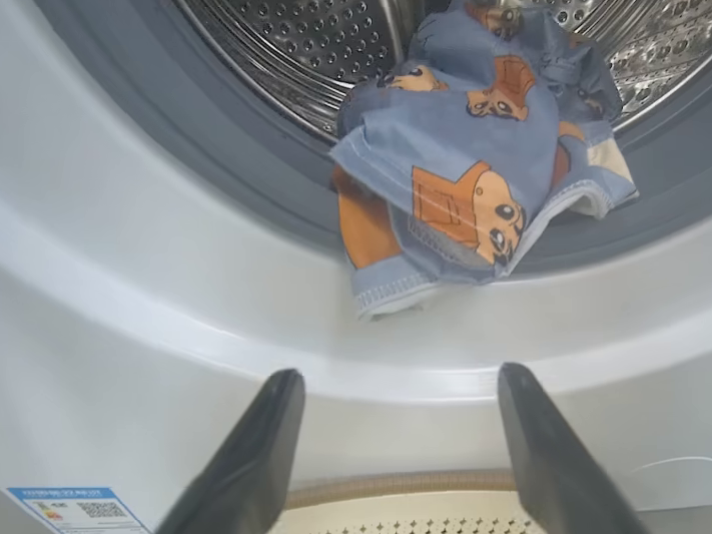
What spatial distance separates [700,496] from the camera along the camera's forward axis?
38.8 centimetres

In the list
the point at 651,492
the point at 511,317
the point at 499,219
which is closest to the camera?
the point at 499,219

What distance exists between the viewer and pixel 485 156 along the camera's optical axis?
0.191 m

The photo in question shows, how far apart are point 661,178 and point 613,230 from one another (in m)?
0.032

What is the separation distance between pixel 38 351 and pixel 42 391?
0.104ft

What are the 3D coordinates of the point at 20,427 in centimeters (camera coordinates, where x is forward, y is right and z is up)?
(27.0, -17.5, -8.4)

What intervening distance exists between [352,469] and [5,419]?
19.4 centimetres

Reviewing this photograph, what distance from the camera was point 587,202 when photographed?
0.195m

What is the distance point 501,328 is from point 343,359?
0.085 meters

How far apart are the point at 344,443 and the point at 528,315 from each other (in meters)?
0.136

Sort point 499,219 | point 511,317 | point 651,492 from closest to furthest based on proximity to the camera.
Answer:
point 499,219, point 511,317, point 651,492

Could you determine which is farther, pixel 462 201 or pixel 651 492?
pixel 651 492

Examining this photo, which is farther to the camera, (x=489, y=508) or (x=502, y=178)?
(x=489, y=508)

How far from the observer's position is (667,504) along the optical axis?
394 mm

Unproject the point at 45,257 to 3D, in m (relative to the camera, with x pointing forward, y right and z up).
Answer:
(0.210, -0.124, 0.003)

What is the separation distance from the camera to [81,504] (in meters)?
0.334

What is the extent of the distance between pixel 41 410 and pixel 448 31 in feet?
0.944

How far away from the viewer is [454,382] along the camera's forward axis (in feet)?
0.882

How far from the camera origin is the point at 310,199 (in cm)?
20.5

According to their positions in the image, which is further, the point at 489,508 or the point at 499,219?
the point at 489,508

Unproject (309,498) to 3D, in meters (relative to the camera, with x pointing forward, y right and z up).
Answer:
(0.319, -0.030, -0.151)

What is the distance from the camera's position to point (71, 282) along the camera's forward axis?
215mm

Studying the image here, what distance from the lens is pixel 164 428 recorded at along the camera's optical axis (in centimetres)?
27.6
